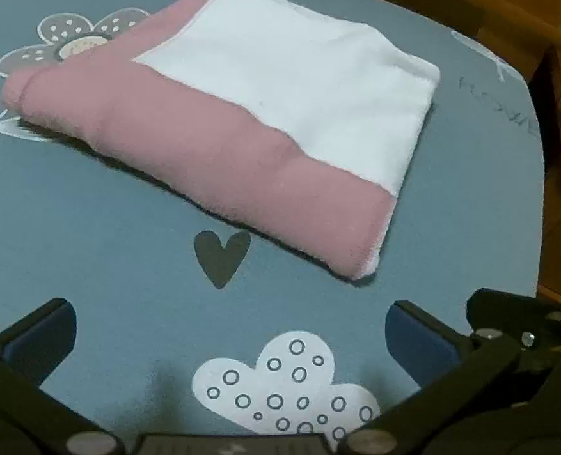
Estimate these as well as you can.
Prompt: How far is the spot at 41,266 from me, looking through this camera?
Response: The camera is 26.2 cm from the spot at 41,266.

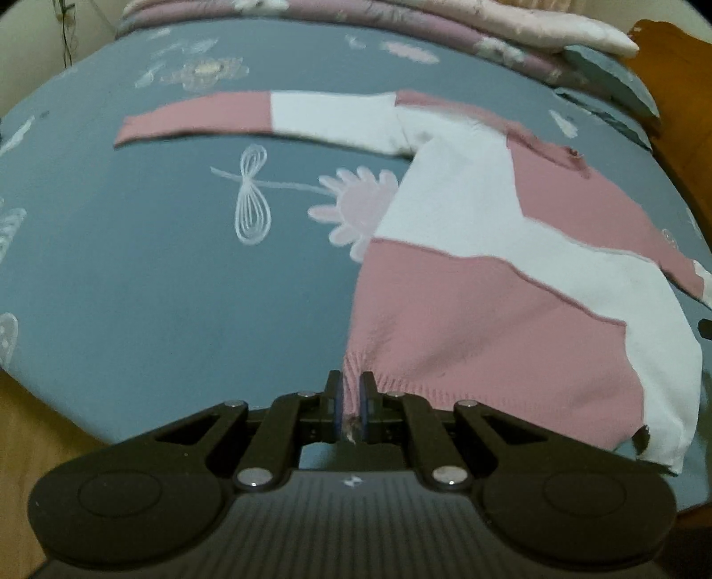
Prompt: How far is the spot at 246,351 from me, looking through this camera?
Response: The camera is 23.2 cm from the spot at 246,351.

